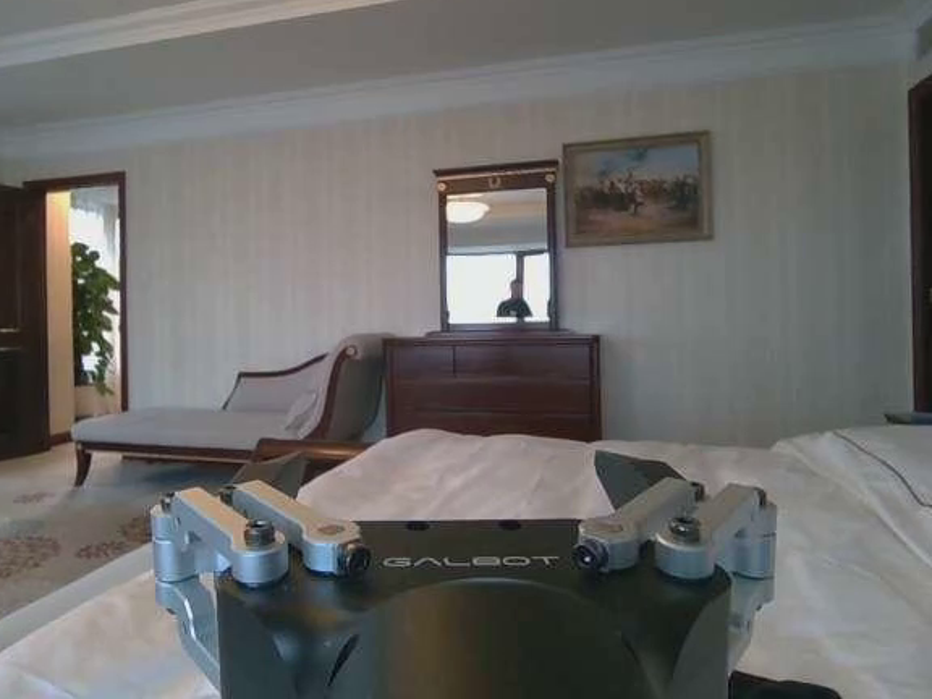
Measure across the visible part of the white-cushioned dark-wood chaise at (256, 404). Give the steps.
Real size ~ 183.0 cm
Endpoints: (73, 436), (381, 383)
Apparent size = sqrt((381 - 73)**2 + (436 - 383)**2) = 313 px
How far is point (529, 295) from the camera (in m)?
3.703
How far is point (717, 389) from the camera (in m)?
3.451
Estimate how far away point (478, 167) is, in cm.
373.6
